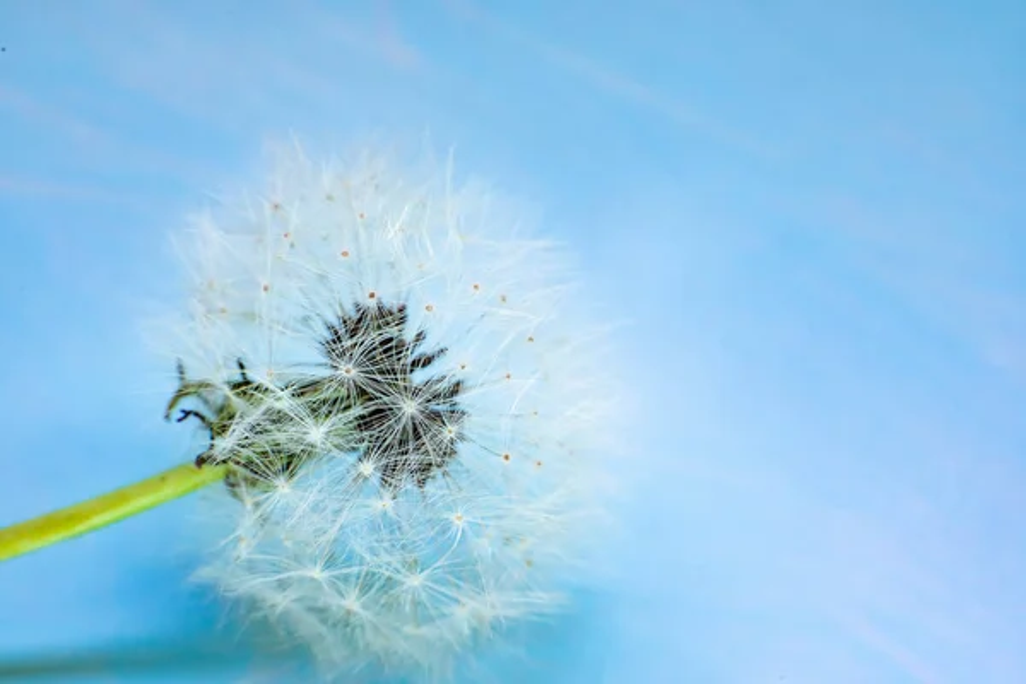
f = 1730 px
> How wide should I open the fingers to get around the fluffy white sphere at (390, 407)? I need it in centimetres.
Close to 4.3 cm.
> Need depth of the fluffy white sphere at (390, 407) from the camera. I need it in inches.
5.5 in.
